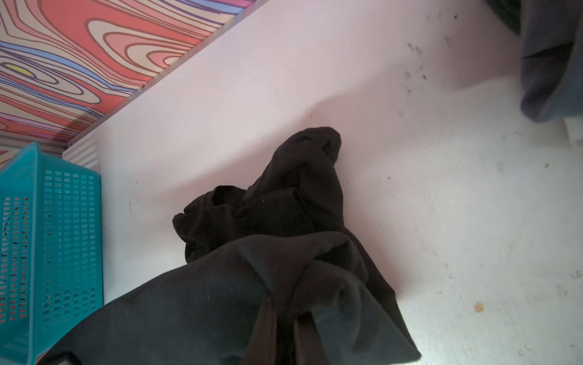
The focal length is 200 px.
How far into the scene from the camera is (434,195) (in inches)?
7.35

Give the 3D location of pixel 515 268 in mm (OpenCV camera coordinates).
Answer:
(184, 64, 160)

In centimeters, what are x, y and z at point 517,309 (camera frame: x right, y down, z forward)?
(18.3, 9.2, 15.8)

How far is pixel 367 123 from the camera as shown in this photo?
218 millimetres

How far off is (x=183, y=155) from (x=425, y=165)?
33.7 cm

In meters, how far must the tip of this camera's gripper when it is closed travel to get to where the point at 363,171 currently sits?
0.162

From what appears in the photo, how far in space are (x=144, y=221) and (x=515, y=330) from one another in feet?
1.606

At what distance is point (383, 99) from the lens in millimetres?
213

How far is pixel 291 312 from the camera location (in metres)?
0.078

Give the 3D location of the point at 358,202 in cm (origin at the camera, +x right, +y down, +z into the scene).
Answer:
(8.2, 2.0, 21.6)

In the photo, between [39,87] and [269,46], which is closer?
[269,46]

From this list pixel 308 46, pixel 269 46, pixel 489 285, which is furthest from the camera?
pixel 269 46

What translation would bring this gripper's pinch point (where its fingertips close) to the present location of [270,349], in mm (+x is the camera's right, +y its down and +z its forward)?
(-2, -3, -32)

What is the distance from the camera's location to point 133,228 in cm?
39.2

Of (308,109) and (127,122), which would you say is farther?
(127,122)

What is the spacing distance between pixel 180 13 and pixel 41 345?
533 millimetres

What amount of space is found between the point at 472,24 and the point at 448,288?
221mm

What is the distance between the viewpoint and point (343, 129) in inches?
9.00

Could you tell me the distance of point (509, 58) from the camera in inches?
6.72

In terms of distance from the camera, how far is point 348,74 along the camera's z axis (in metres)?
0.231

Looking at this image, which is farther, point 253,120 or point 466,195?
point 253,120

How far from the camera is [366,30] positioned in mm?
225

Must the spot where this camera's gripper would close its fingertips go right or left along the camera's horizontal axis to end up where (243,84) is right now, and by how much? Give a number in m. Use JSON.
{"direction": "left", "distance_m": 0.054}

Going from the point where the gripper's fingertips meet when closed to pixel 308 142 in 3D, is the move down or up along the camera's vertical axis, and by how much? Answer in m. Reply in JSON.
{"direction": "up", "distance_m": 0.088}

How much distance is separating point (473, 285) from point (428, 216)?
6.0cm

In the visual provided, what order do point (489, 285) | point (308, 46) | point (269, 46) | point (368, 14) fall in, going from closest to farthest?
1. point (489, 285)
2. point (368, 14)
3. point (308, 46)
4. point (269, 46)

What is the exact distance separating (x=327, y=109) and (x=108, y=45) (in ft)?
1.280
